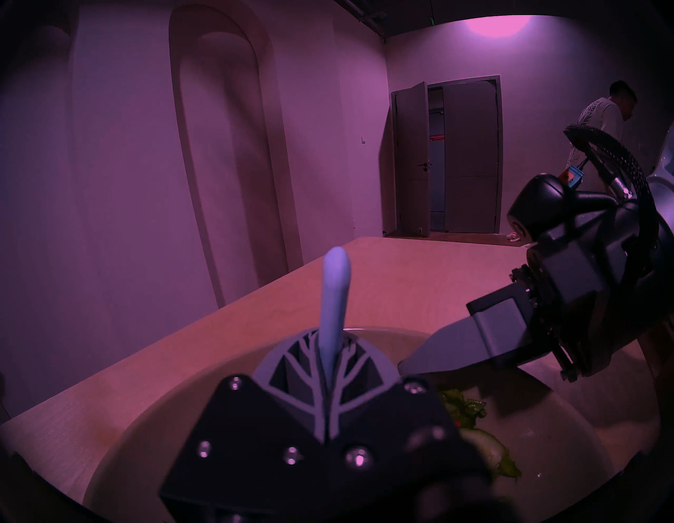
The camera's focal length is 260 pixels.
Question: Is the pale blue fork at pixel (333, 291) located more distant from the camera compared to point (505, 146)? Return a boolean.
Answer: False

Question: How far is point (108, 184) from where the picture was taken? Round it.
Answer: 1.0 metres.

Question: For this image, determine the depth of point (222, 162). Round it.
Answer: Around 1.6 metres.

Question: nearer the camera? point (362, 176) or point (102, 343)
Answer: Going with point (102, 343).

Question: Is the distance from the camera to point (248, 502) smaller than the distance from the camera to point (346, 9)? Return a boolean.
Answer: True

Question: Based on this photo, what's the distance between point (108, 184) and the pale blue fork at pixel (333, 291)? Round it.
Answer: approx 1.3 metres

